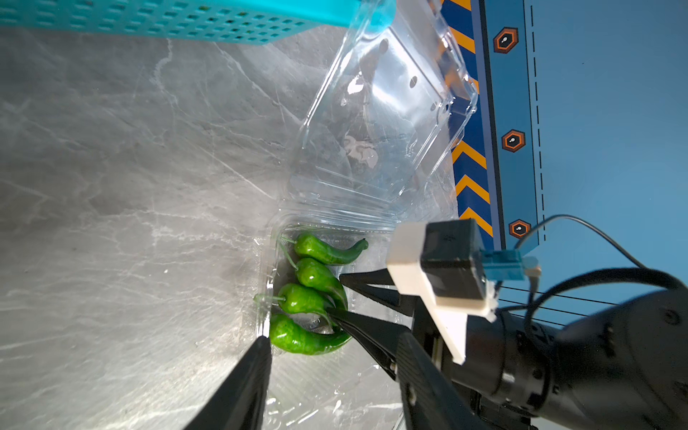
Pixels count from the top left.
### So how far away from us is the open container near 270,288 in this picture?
20.6 centimetres

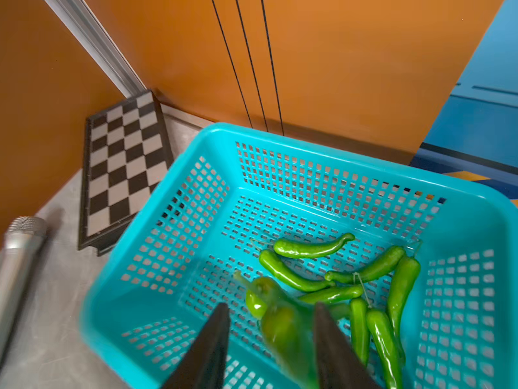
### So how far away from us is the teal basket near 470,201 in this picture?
20.6 centimetres

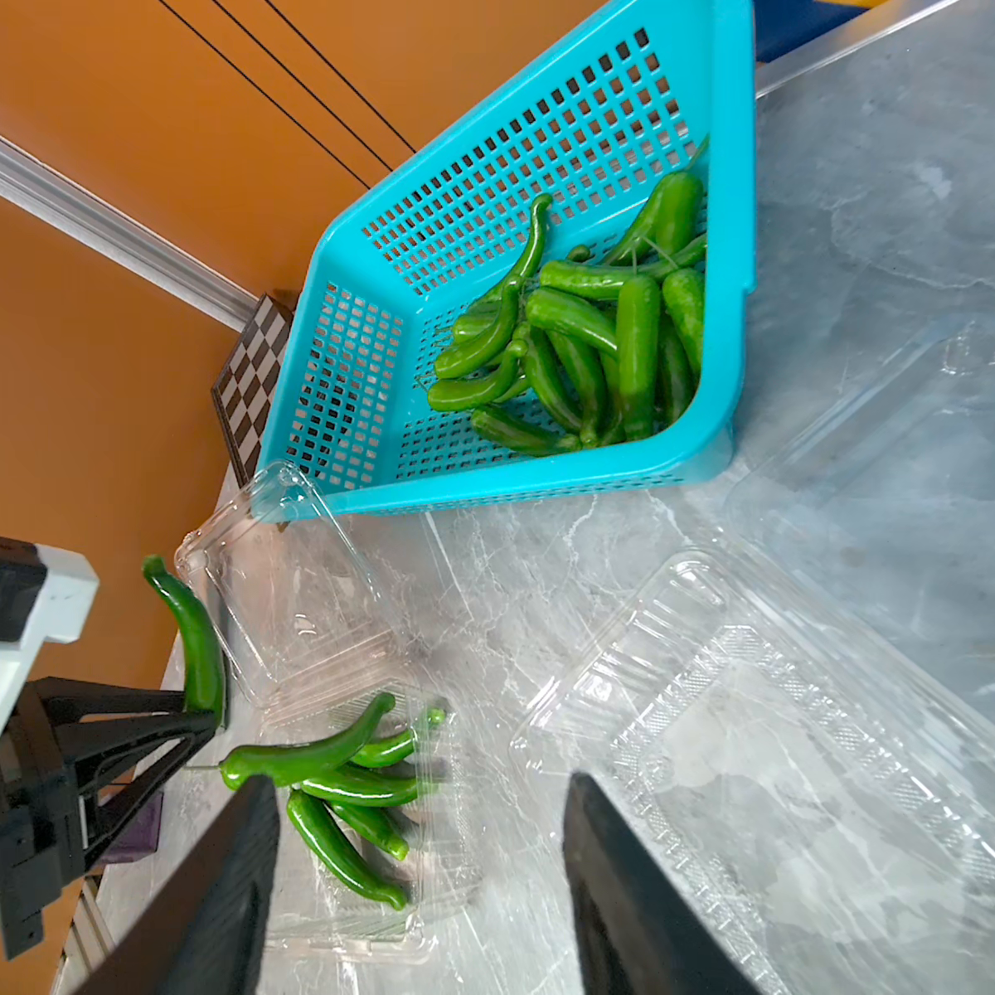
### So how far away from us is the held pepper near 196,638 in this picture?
29.9 centimetres

